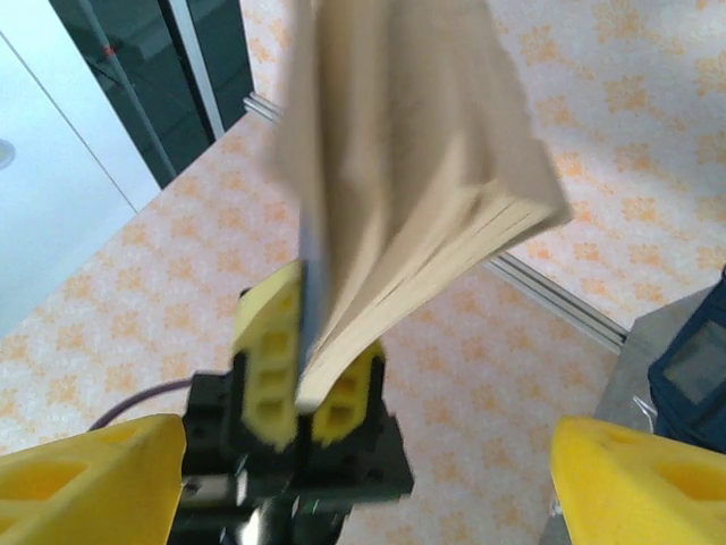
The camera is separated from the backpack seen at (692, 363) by 480 millimeters.
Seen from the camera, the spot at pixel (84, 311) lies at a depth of 810 millimeters.
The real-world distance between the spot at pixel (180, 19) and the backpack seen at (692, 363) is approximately 2705 millimeters.
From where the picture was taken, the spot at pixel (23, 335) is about 783 millimeters away.
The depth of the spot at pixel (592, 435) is 79 millimeters.
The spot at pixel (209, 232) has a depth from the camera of 892 millimeters.
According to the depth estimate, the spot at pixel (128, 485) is 73 millimeters from the camera.
